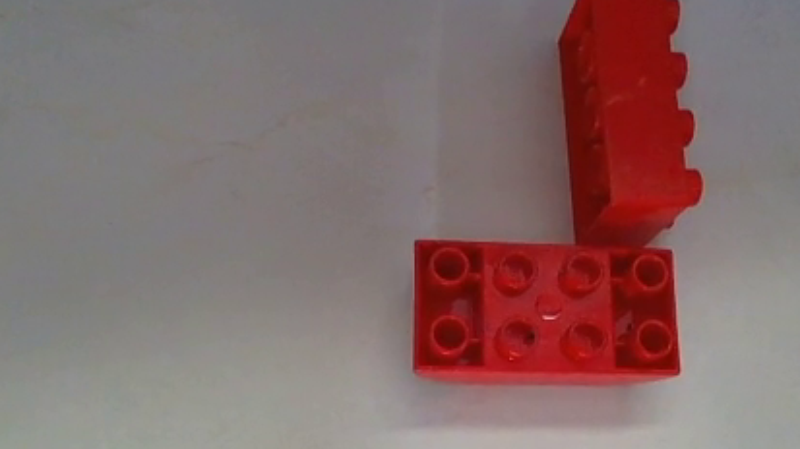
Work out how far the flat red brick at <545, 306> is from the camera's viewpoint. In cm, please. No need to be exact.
18
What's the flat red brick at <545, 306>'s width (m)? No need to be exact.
0.03
